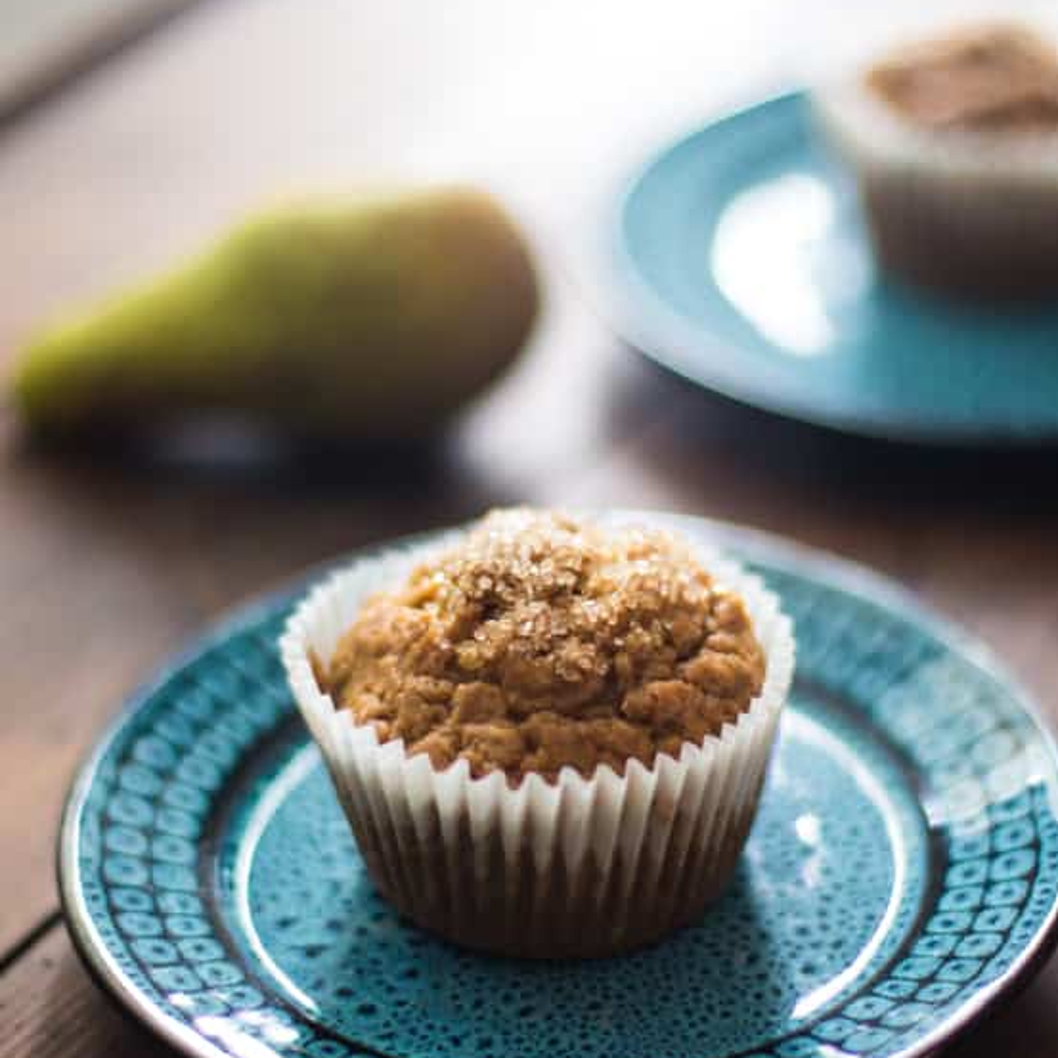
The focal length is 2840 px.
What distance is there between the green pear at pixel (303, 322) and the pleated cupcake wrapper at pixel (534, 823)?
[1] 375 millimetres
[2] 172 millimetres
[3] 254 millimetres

2

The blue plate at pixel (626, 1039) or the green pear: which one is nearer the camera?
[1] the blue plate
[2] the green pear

1

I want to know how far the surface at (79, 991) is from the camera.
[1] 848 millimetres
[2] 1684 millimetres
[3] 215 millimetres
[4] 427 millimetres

4

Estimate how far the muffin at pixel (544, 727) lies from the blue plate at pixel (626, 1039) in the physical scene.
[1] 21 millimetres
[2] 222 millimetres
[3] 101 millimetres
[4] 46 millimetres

4

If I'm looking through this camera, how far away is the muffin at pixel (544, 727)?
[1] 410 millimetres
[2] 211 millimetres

1

